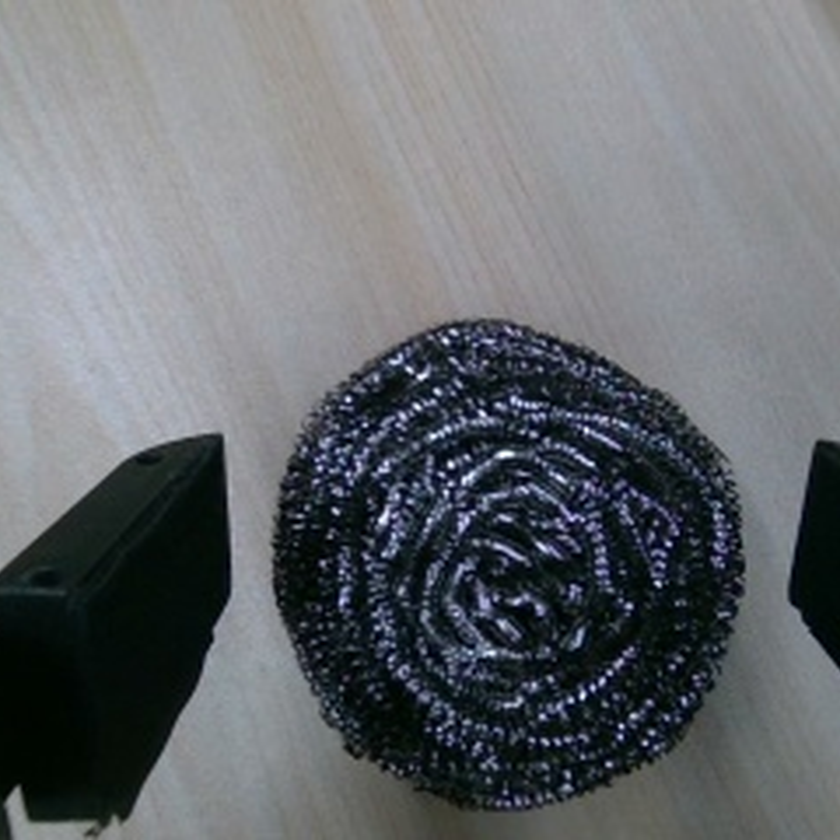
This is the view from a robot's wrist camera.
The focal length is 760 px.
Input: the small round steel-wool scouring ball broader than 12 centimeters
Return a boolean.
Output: False
